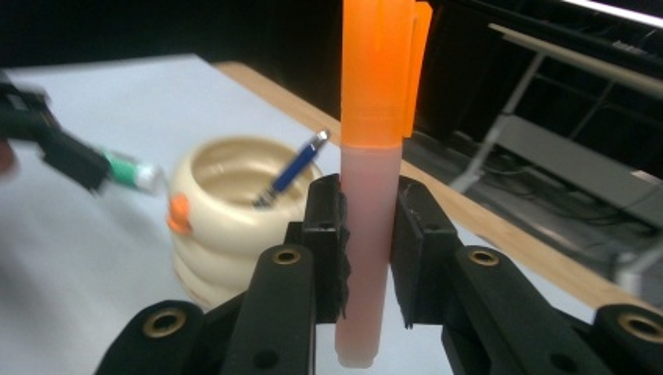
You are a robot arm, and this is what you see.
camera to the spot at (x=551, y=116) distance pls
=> Depth: 1564 mm.
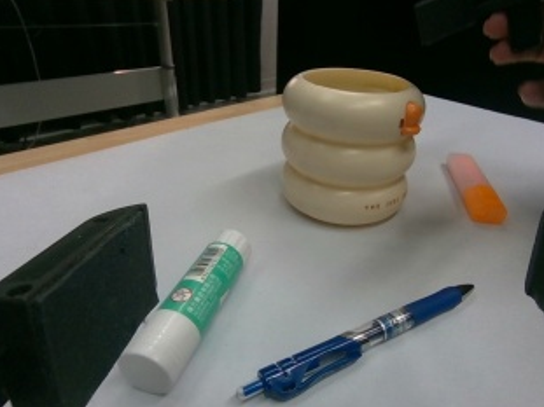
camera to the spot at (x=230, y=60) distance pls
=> Depth: 2609 mm.
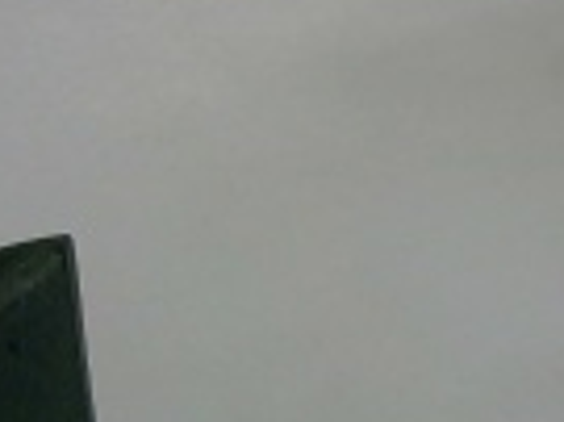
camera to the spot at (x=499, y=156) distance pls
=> Depth: 241 mm.
